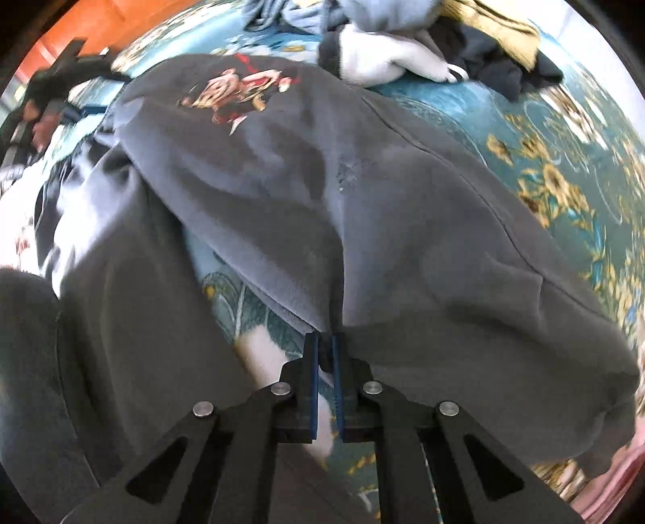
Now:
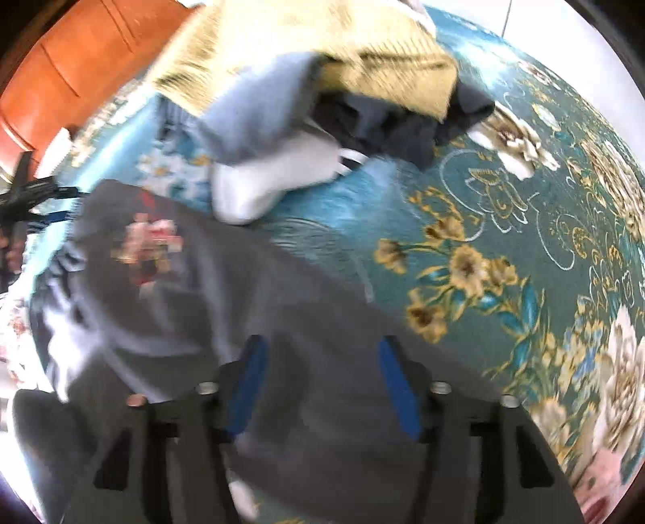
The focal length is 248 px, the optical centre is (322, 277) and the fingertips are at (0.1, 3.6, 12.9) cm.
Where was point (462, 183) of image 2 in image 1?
[541, 123]
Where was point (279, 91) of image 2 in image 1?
out of view
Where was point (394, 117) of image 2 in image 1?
[493, 54]
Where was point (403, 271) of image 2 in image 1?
[510, 163]
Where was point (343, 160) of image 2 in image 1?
[450, 71]
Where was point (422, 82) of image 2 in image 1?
[515, 37]
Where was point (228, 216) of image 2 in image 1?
[350, 73]
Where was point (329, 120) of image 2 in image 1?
[441, 39]
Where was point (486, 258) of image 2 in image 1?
[567, 181]
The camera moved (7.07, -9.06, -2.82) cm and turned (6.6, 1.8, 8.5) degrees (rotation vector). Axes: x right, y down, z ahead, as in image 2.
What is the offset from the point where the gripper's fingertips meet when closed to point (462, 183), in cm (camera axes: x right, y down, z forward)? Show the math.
In image 1: (541, 123)
Lens distortion: too large to triangulate
Depth by eye ≈ 19.9 cm
Right of the camera ≈ 13.6 cm
Down from the camera ≈ -9.1 cm
Offset = (right, down, depth) − fingertips = (13.6, -9.1, 19.9) − (0.1, 3.6, 12.9) = (13.5, -12.7, 7.0) cm
Is that point where the fingertips would close? no
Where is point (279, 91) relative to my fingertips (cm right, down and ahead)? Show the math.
In image 1: out of view, so can't triangulate
Depth by eye ≈ 13.7 cm
Right of the camera ≈ -3.0 cm
Down from the camera ≈ -13.2 cm
Offset = (right, down, depth) − fingertips = (-3.0, -13.2, 13.7) − (0.1, 3.6, 12.9) = (-3.1, -16.8, 0.8) cm
Is that point where the fingertips would close? no
